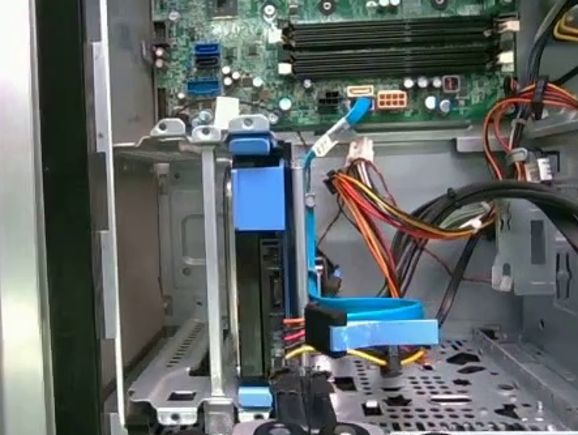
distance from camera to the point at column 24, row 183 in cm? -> 38.1
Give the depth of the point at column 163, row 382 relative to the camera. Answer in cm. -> 24.8
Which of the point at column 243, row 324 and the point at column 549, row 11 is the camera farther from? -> point at column 549, row 11
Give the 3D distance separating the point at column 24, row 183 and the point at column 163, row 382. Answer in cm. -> 22.1
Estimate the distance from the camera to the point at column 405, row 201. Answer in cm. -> 36.8
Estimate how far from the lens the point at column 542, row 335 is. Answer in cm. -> 33.9
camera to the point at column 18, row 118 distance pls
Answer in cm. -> 37.8
